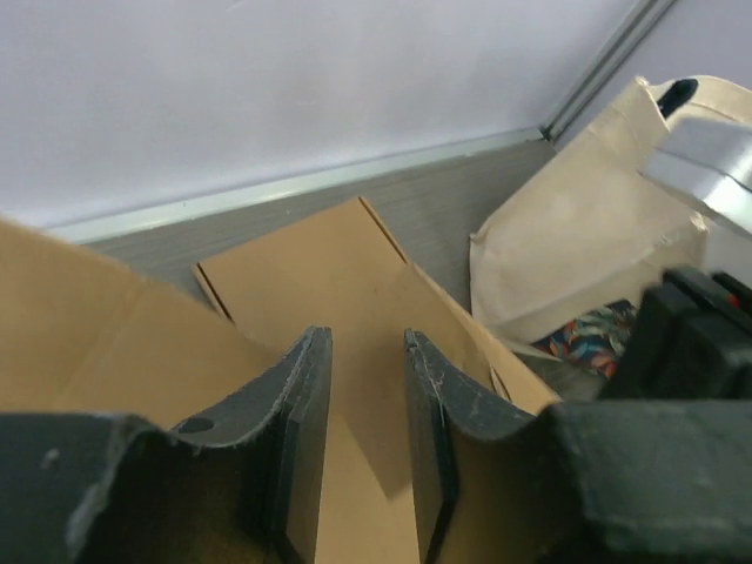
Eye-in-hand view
> Which way is the cardboard @ column 333, row 269 from the fingertips, left or right, and how far?
left 40 mm
> i need the depth for the cardboard @ column 333, row 269
479 mm
